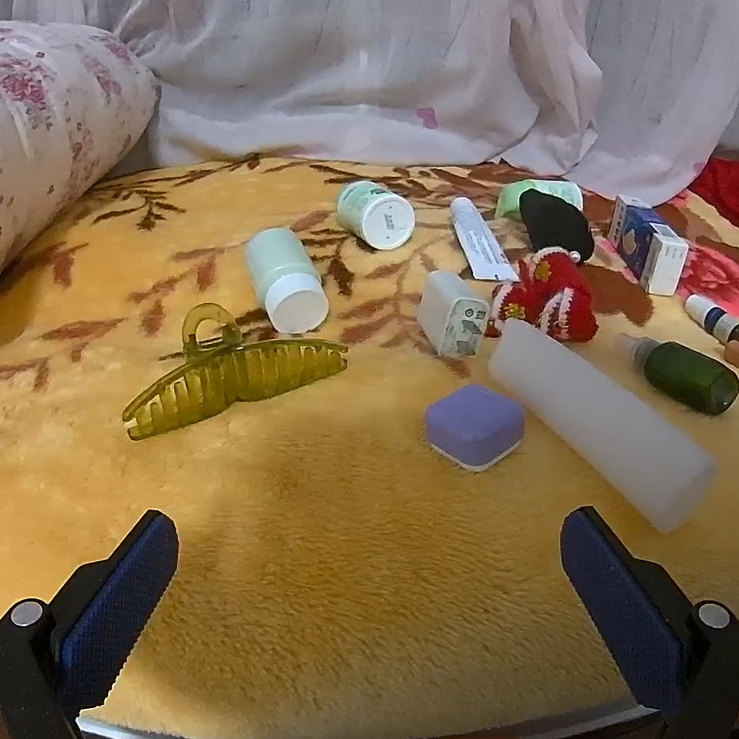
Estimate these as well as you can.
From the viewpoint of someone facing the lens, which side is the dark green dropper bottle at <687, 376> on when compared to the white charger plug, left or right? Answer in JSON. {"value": "left"}
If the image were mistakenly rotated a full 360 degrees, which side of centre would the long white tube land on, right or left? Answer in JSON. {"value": "right"}
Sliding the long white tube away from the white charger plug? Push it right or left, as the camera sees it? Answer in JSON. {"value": "right"}
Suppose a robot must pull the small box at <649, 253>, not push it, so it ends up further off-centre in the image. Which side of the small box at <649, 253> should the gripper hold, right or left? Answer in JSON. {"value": "right"}
